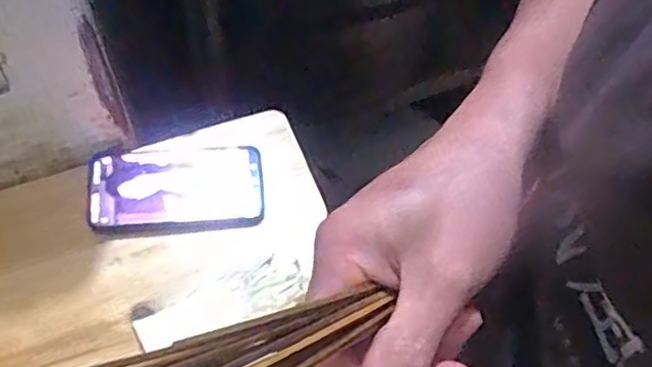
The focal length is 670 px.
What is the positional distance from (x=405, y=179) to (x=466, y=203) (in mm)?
27

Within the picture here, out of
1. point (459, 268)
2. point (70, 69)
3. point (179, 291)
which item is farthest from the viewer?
point (179, 291)

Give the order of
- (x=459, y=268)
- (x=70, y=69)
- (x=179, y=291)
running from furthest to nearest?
(x=179, y=291)
(x=70, y=69)
(x=459, y=268)

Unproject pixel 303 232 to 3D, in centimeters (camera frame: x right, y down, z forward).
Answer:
(-2.1, 4.5, 60.8)

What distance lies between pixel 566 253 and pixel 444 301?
84 mm

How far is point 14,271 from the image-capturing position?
0.596 metres

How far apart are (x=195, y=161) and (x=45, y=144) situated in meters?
0.134

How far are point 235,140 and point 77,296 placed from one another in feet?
0.665

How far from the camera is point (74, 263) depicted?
60.1cm

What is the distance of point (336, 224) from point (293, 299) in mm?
281

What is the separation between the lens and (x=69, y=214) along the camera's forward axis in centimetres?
62.0

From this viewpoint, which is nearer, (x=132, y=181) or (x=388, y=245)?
(x=388, y=245)

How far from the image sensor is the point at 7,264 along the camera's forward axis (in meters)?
0.600

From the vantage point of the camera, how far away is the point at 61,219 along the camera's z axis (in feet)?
2.037

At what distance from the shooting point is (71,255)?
60.5 centimetres

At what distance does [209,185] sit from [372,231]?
37.9 centimetres

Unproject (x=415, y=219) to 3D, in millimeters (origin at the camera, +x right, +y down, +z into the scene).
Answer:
(37, 15, 277)

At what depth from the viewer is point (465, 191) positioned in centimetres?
28.1

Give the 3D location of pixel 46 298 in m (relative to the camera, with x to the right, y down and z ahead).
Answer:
(-0.244, 0.100, 0.586)

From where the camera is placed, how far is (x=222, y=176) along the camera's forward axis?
2.094ft

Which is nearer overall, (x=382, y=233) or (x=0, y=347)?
(x=382, y=233)

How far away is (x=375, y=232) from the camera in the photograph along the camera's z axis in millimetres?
278

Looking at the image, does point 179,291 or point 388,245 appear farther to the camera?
point 179,291
